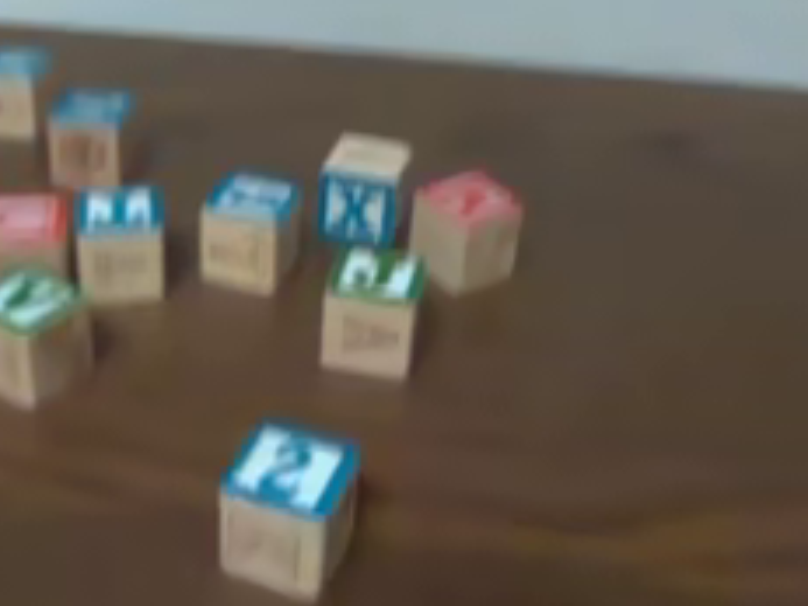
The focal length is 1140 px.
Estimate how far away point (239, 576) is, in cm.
31.0
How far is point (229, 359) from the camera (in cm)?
39.0
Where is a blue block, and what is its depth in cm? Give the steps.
Pixel: (295, 471)
Endpoints: (238, 457), (346, 484)
Size in pixels = √((346 − 238)² + (484 − 457)²) = 111 px
Actual size ≈ 3.0 cm
Depth = focal length × actual size / size in pixels = 1140 × 3.0 / 111 = 30.8 cm
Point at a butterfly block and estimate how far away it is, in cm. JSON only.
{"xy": [29, 341], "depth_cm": 35.3}
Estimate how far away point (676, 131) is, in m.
0.548
